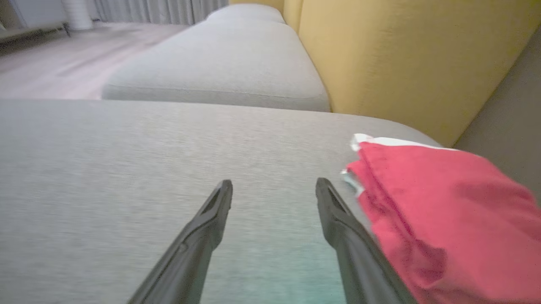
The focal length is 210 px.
> Give the pixel coordinates of the folded red garment.
<444, 202>
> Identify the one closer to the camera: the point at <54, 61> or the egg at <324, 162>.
I don't see an egg.
